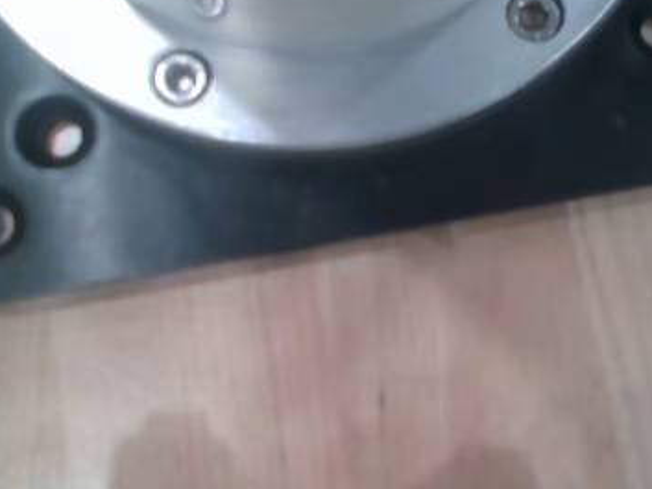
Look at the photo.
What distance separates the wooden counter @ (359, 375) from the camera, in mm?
177 millimetres.

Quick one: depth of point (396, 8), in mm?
157 millimetres.

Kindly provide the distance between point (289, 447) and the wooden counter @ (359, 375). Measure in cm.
1.5 centimetres.

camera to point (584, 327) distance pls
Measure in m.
0.175 metres.

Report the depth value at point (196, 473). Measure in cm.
17.7 centimetres.

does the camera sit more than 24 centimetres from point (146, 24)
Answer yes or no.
No.

